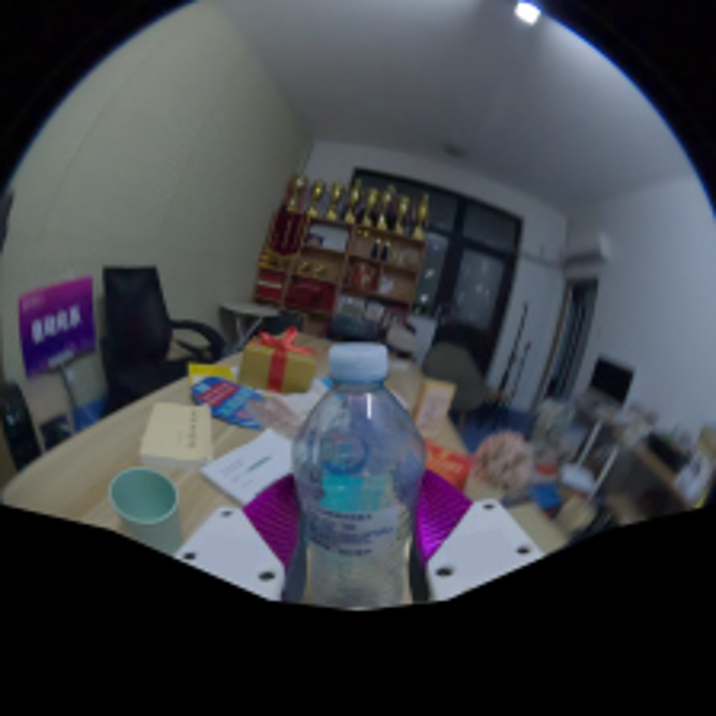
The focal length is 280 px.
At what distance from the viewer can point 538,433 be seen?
6.292ft

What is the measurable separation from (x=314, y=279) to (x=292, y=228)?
2.297 ft

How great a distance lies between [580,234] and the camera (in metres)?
2.50

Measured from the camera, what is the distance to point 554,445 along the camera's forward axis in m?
1.70

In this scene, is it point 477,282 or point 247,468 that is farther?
point 477,282

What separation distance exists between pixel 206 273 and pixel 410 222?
2.30 m

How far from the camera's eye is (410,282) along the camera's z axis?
312.1cm

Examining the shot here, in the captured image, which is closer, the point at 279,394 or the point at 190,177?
the point at 279,394

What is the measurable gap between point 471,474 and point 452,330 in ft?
10.24

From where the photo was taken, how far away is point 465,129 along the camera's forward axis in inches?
76.35

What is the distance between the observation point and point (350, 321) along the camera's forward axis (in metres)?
2.34

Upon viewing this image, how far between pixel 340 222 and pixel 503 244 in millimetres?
2105

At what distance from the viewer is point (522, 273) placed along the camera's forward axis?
10.251 ft

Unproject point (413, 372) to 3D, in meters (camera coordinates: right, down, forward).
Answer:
(0.297, 0.088, 1.516)

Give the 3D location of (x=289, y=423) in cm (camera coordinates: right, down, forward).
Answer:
(-15.4, 14.7, 58.7)

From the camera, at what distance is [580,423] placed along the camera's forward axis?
7.121ft

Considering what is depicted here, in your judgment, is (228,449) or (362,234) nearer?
(228,449)

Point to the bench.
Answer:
(97, 465)
